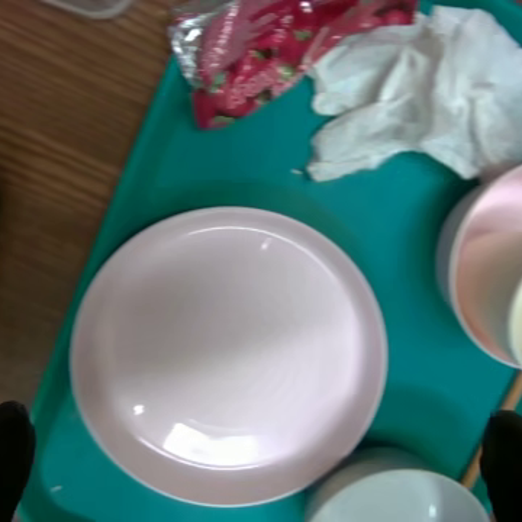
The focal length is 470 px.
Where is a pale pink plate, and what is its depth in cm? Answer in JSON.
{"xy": [231, 338], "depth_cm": 29.7}
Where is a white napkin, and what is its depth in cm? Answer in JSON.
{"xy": [434, 87], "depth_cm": 25.4}
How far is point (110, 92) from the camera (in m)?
0.275
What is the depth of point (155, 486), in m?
0.290
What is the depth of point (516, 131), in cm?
27.5
